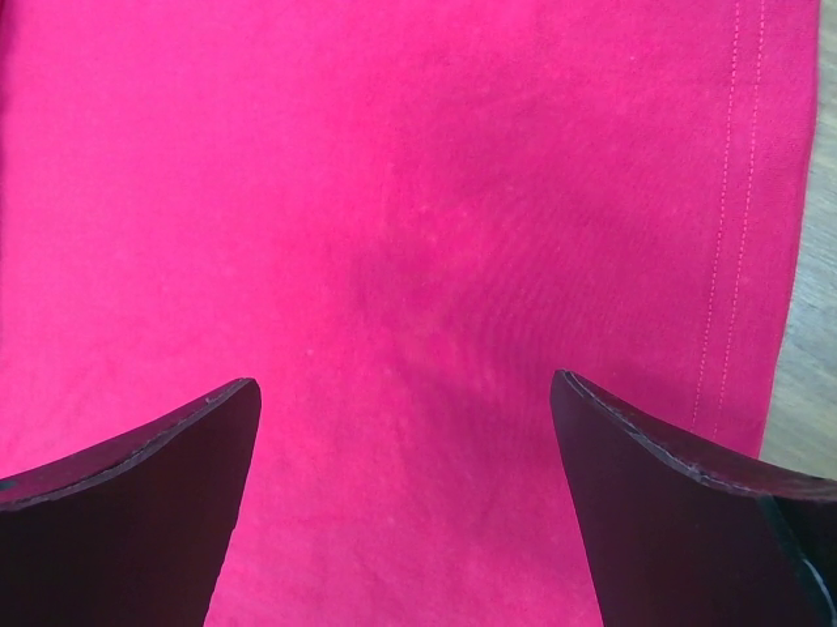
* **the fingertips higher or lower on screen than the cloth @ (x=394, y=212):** lower
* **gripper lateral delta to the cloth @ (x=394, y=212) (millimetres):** left 5
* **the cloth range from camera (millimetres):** 209
